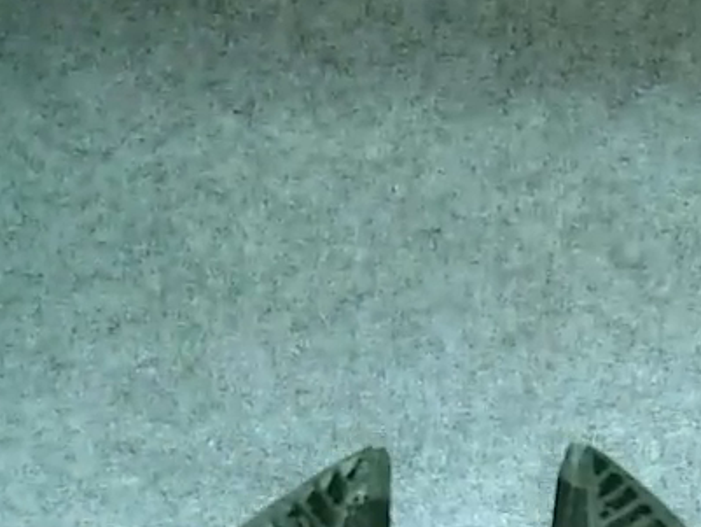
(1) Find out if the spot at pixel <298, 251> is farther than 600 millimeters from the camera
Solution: no
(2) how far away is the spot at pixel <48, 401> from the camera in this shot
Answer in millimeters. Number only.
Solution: 281
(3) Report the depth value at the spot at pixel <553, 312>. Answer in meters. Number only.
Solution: 0.29
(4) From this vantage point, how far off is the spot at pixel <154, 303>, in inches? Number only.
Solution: 11
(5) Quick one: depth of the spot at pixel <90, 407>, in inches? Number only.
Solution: 11
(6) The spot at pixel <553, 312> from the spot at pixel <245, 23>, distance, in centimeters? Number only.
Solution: 16
